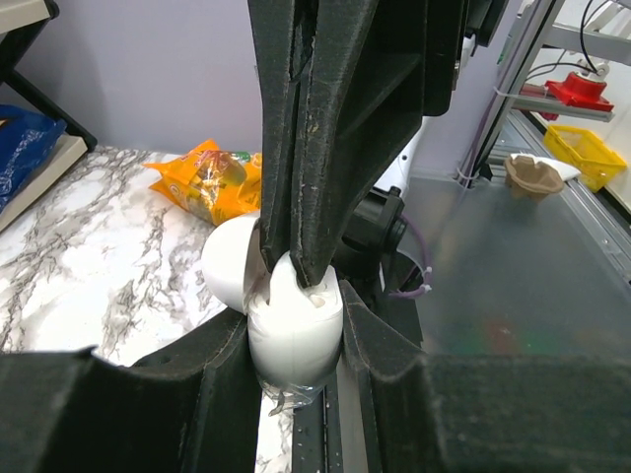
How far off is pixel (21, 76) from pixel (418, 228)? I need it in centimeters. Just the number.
67.7
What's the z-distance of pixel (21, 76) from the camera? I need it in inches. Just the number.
23.6
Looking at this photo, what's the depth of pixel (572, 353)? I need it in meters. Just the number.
0.501
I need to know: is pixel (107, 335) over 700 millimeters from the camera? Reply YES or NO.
NO
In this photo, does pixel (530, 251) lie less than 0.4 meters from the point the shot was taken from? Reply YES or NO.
NO
